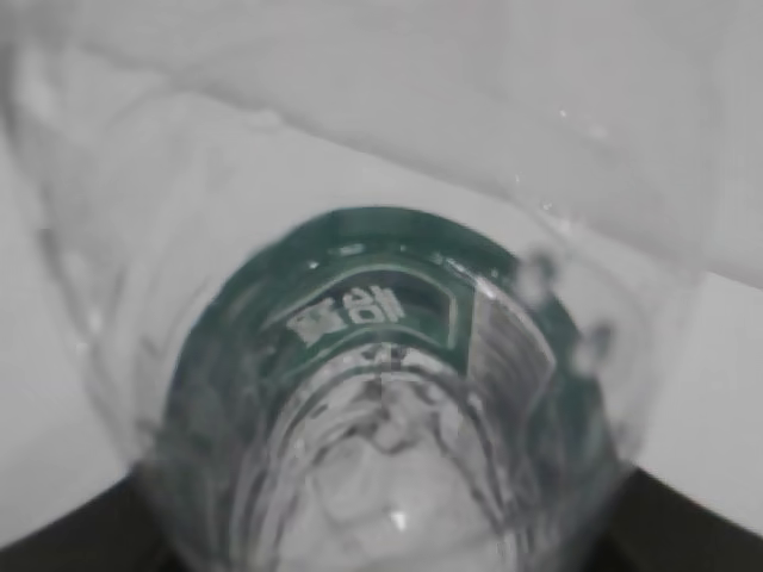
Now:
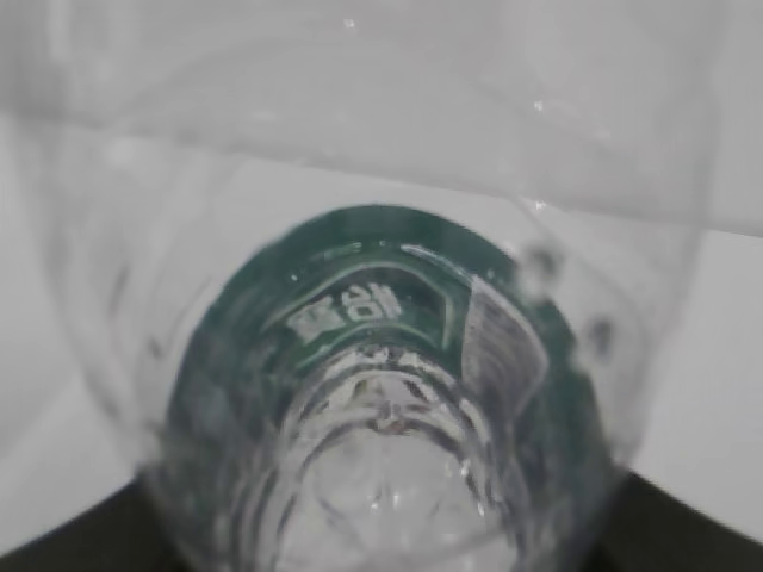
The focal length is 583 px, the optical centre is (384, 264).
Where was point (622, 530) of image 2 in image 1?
on the gripper
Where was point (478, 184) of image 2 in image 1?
[684, 253]
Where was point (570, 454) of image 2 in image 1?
on the gripper
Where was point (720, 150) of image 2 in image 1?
out of view
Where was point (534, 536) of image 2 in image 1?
on the gripper
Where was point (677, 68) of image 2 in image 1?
out of view
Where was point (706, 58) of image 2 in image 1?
out of view
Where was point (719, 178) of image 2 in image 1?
out of view
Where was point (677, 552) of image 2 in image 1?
on the gripper
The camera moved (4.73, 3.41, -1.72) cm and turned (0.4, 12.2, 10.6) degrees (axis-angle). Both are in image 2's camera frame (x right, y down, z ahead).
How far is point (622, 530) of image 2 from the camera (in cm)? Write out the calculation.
Match in image 1: it moves with the camera, so can't triangulate
Depth ≈ 6.5 cm
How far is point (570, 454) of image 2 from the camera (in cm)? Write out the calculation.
Match in image 1: it moves with the camera, so can't triangulate
Depth ≈ 8.6 cm
